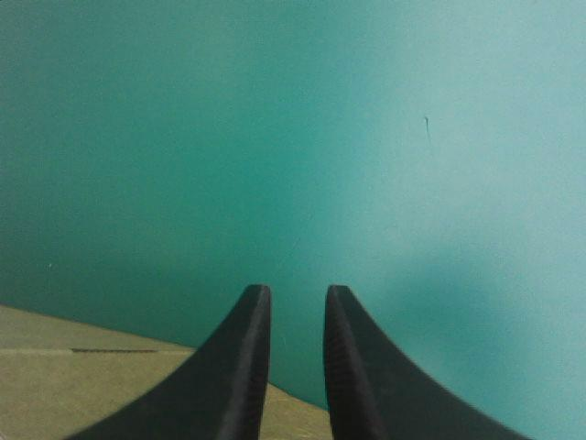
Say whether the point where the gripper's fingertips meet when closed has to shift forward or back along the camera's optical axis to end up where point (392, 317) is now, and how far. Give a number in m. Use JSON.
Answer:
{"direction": "forward", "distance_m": 0.131}

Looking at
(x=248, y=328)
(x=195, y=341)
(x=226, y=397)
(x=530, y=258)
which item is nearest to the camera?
(x=226, y=397)

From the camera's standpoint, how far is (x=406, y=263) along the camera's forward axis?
25.4cm

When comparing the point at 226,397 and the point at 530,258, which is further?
the point at 530,258

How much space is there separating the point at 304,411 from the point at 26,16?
385 mm

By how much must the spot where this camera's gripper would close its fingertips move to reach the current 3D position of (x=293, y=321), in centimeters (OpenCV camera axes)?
(-0.1, 4.1, 14.9)

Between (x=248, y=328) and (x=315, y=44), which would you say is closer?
(x=248, y=328)

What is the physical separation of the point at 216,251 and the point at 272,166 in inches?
2.63

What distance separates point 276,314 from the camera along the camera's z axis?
0.28 m

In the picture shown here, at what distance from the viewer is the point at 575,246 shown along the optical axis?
22.8 centimetres

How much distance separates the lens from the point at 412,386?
0.07m

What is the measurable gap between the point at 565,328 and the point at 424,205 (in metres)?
0.09

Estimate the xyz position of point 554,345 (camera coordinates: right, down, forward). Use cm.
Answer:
(12.9, 7.2, 22.5)

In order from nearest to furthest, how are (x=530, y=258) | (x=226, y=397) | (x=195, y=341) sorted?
(x=226, y=397), (x=530, y=258), (x=195, y=341)

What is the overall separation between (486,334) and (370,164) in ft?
0.36

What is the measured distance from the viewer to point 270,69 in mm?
302

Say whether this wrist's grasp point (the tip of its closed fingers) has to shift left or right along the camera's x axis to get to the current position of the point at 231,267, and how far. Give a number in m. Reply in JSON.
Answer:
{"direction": "left", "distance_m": 0.040}

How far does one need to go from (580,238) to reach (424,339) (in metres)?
0.09

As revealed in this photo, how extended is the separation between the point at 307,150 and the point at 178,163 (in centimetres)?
9.5

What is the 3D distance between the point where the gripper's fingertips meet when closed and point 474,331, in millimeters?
154

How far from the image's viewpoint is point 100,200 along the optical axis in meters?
0.33

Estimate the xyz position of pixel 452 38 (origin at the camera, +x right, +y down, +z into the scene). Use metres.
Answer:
(0.093, -0.092, 0.264)

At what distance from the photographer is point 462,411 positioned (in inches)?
2.65

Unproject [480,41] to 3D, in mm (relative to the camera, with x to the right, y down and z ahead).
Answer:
(106, -89, 258)

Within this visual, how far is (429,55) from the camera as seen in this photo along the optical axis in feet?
0.88

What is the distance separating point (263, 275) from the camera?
282mm

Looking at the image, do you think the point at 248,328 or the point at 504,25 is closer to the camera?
the point at 248,328
